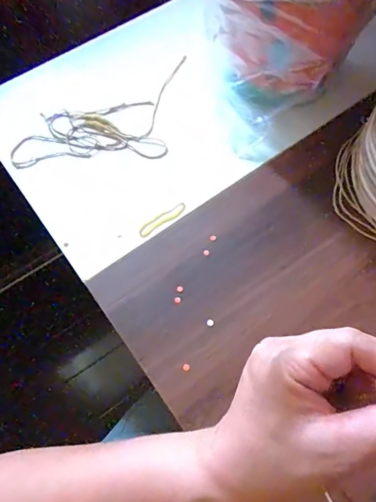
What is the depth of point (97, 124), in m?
0.444
